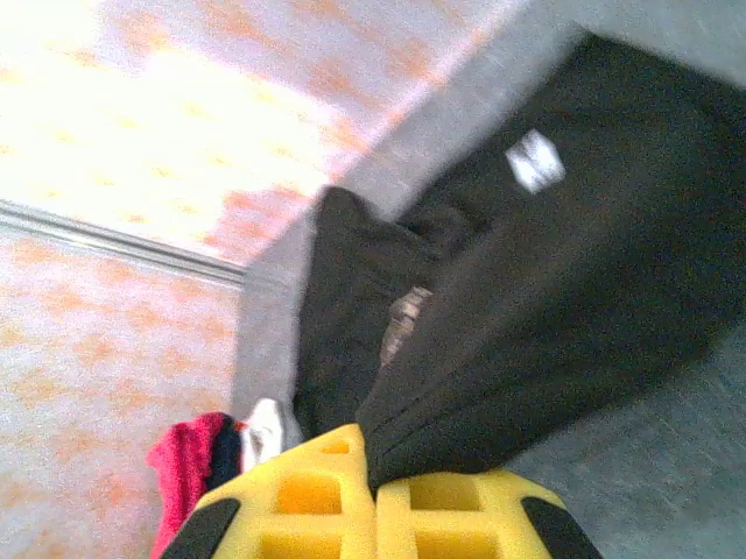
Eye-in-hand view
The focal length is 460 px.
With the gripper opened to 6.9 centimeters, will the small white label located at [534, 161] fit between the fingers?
yes
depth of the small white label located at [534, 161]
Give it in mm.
351 millimeters
